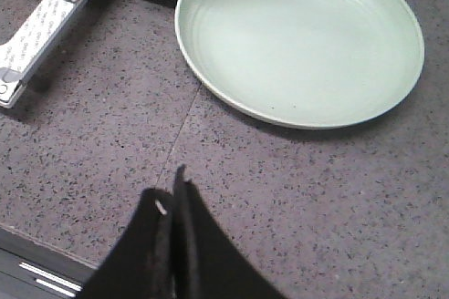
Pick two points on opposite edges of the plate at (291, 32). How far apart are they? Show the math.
True span ~ 19.3 cm
Opposite edges: (176, 7), (421, 68)
Span in the image = sqrt((421 - 176)**2 + (68 - 7)**2) = 252 px
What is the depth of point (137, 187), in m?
0.311
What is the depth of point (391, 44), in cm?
37.3
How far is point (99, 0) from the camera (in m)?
0.416
